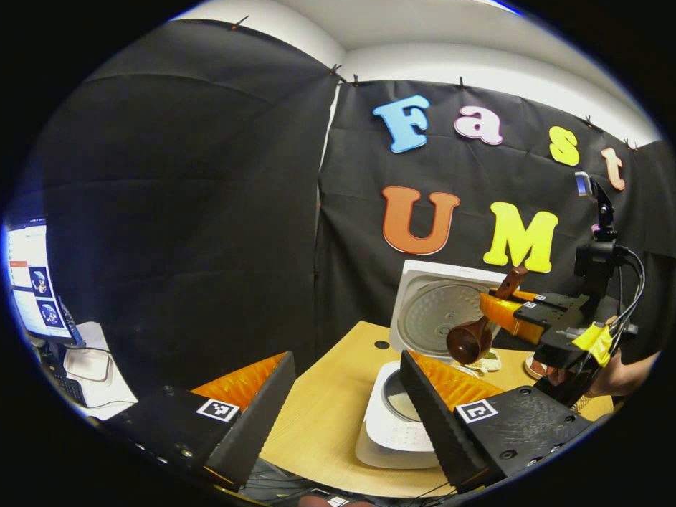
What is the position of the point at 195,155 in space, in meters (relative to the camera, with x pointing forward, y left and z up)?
(0.510, 0.419, 0.317)

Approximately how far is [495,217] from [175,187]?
1126mm

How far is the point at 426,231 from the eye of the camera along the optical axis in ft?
2.872

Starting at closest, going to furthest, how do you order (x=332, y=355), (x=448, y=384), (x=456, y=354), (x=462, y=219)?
(x=448, y=384) → (x=456, y=354) → (x=332, y=355) → (x=462, y=219)

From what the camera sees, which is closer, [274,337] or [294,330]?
[274,337]

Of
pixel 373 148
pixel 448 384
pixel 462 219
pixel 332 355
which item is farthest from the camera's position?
pixel 373 148

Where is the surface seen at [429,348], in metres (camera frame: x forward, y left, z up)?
(0.423, -0.193, -0.233)

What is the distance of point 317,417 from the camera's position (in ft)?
1.172

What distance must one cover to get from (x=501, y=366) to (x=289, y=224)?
3.202 ft

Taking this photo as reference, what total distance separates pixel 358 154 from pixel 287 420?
1.092m

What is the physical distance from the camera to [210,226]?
2.003 ft

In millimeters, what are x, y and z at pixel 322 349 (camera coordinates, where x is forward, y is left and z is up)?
(1053, 83, -544)

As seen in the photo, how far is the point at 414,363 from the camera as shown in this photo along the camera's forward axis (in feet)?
0.389

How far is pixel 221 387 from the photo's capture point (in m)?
0.087

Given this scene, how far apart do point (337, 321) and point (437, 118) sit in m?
1.173

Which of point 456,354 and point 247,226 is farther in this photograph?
point 247,226

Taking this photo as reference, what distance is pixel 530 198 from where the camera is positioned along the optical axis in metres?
0.681

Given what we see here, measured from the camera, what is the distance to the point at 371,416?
27.0 cm

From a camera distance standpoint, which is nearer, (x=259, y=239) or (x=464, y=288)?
(x=464, y=288)

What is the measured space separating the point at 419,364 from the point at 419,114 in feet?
3.668

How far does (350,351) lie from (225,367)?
0.481 meters

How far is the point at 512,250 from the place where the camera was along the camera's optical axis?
0.741 metres

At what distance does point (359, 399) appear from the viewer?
42.7 centimetres
